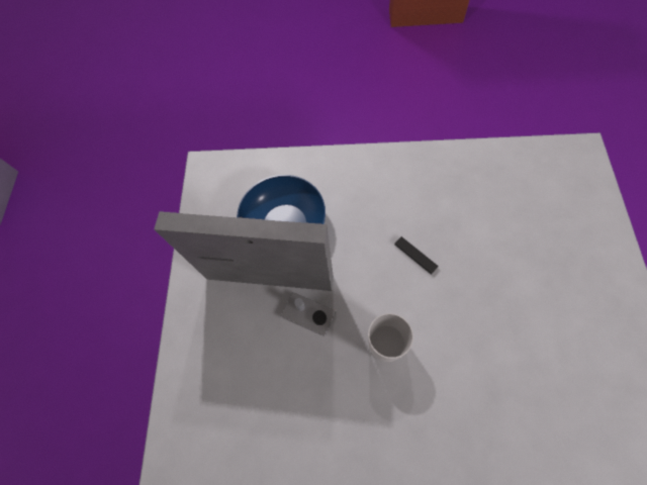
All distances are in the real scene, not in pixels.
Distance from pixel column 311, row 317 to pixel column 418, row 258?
7.3 inches.
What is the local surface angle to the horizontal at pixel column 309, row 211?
31°.
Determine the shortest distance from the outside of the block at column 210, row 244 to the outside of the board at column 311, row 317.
0.4 inches.
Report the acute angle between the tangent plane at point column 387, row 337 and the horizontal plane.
0°.
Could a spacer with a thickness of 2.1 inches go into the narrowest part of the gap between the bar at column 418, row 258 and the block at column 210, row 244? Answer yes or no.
Yes.
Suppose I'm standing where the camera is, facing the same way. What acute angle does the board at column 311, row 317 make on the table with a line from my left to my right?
24°.
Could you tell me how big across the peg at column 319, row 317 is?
0.8 inches.
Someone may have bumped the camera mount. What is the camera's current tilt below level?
67°.
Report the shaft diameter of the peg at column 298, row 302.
0.5 inches.
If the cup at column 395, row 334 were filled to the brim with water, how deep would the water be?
2.3 inches.
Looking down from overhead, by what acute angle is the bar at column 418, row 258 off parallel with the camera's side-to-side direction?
44°.
